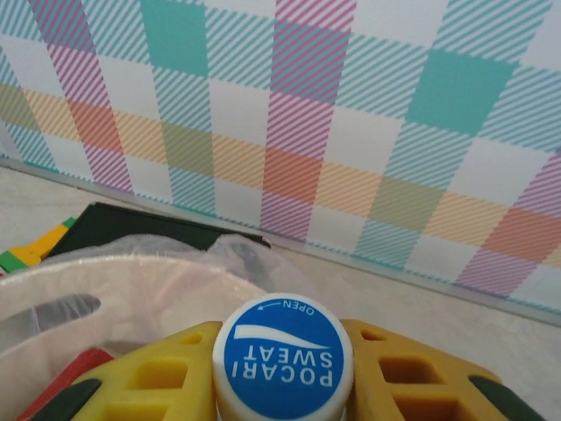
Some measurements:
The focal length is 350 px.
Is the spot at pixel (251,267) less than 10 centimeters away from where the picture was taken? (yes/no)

No.

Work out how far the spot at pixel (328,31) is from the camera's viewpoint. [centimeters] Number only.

38.4

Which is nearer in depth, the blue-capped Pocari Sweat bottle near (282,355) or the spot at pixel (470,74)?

blue-capped Pocari Sweat bottle near (282,355)

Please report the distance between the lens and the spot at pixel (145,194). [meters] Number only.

0.670

